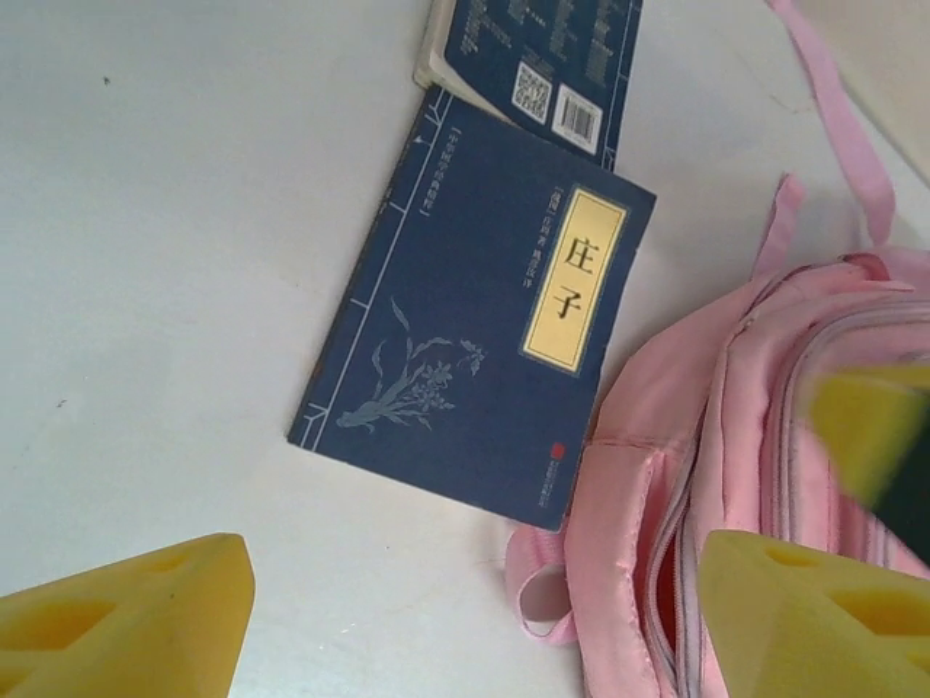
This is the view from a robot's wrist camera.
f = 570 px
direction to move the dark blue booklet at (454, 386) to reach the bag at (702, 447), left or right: right
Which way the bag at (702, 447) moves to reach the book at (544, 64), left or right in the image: left.
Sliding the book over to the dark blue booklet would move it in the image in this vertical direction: down.
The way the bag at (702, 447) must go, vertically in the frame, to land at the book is up.
